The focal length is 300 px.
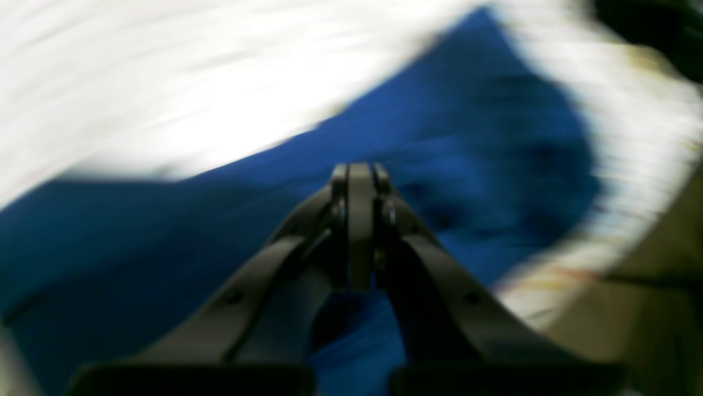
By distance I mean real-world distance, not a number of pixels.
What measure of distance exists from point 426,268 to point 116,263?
0.476 ft

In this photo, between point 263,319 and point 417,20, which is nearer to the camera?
point 263,319

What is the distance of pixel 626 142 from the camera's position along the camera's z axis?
32.0 centimetres

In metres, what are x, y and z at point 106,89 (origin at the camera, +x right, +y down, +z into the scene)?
(-0.140, -0.062, 0.165)

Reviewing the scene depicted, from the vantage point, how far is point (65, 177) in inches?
5.82

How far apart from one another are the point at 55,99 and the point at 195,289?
0.416ft

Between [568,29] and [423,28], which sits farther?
[568,29]

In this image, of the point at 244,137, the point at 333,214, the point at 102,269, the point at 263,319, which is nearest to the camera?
the point at 263,319

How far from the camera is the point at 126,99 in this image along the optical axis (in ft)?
0.549

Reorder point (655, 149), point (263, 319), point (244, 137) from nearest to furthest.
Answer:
point (263, 319), point (244, 137), point (655, 149)

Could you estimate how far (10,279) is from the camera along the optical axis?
12.5 cm

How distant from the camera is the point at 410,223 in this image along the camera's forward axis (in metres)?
0.090

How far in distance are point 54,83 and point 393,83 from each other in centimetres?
20.3

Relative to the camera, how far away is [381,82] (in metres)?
0.224

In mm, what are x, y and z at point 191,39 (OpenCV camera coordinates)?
(-104, -102, 188)

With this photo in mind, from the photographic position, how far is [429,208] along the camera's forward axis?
19.2 cm

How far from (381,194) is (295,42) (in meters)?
0.168

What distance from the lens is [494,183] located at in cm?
22.1

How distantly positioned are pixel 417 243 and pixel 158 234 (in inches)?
5.13

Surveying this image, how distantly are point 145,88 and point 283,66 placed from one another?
85 millimetres

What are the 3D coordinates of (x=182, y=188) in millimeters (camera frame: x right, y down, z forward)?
(-91, -6, 157)

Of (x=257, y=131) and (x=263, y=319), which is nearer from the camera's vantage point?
(x=263, y=319)

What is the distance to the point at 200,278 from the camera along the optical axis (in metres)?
0.144
